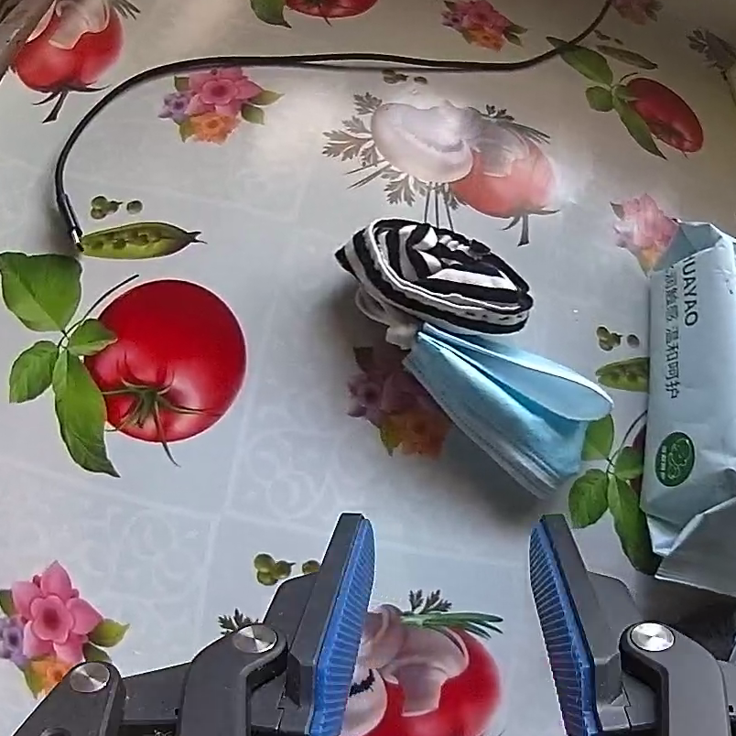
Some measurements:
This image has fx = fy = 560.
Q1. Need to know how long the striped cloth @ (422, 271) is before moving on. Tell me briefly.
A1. Probably 3.3 inches.

